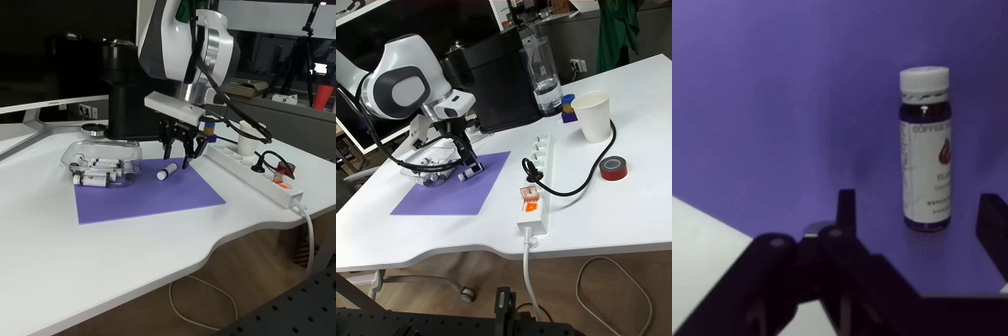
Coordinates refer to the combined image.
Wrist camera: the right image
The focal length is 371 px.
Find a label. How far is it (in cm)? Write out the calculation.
Pixel: (924, 189)
Edge pixels: (902, 172), (950, 171)
Apparent size = sqrt((950 - 902)^2 + (172 - 171)^2) = 48 px
True size ≈ 2.3 cm
Distance from the camera = focal length * true size / apparent size = 371 * 2.3 / 48 = 17.8 cm
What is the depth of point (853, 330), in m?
0.103
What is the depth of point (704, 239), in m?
0.197
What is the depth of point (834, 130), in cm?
18.4
